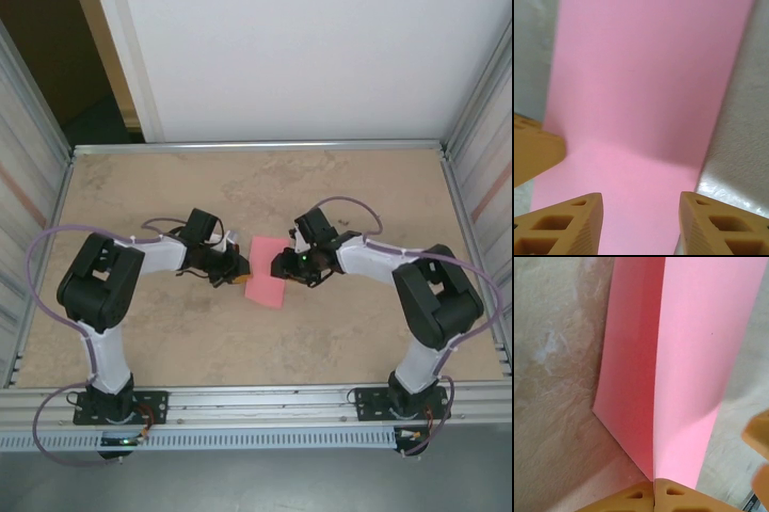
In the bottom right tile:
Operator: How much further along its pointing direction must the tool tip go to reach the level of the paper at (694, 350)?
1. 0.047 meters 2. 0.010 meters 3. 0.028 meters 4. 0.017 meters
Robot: 1
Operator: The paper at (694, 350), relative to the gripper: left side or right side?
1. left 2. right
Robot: 2
